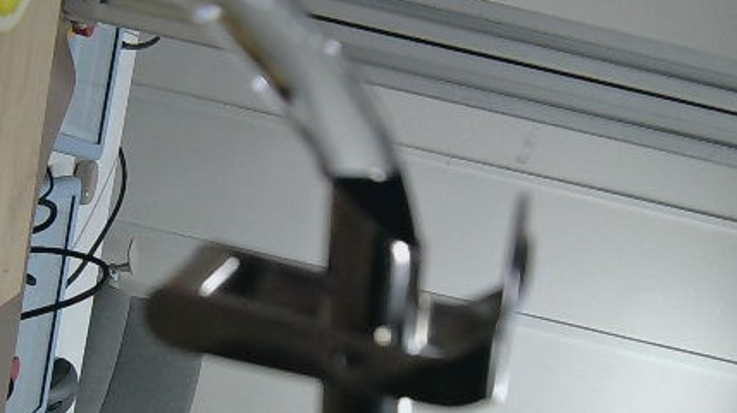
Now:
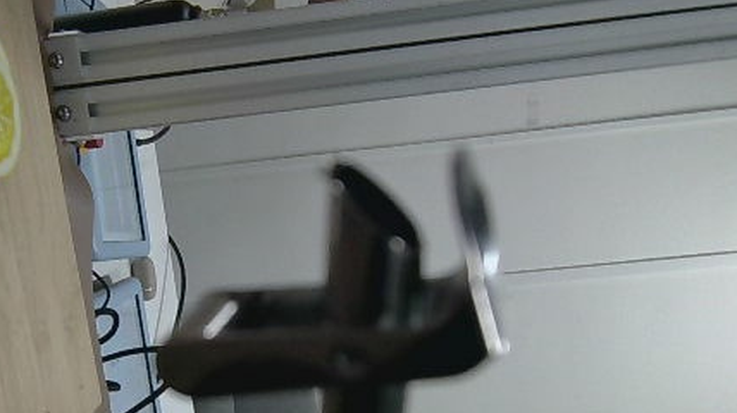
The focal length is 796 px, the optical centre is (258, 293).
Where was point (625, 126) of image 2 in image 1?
[573, 191]
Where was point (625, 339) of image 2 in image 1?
[506, 386]
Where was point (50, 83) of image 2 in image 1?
out of view
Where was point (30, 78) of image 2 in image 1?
out of view
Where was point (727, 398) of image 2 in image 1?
out of view
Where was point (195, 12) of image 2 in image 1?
out of view
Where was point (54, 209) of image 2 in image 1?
[36, 83]
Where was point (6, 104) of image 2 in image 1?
out of view
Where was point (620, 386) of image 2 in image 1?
out of view
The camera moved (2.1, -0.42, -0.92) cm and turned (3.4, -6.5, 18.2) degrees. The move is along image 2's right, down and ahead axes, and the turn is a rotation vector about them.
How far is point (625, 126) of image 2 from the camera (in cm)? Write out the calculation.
Same point in image 1: (573, 191)
Lens distortion: small
With the camera's turn undone = (573, 191) rotated by (-3.4, 6.5, -18.2) degrees = (634, 123)
Parallax in x = 634 - 625 = 9 px, too small to triangulate
Depth by eye ≈ 229.2 cm
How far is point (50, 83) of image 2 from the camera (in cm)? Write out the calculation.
Same point in image 1: out of view, so can't triangulate
Depth by eye ≈ 51.3 cm
